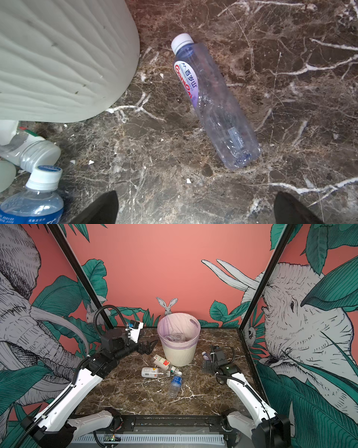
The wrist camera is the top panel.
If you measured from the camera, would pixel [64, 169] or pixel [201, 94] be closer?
pixel [201, 94]
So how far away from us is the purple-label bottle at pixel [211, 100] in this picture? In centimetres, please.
19.6 cm
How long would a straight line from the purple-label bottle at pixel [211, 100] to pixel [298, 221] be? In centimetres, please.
14.4 cm
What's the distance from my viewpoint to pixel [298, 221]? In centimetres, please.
6.4 cm
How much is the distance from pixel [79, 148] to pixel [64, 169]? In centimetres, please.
3.3 cm
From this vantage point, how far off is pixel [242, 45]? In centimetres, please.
25.6 cm
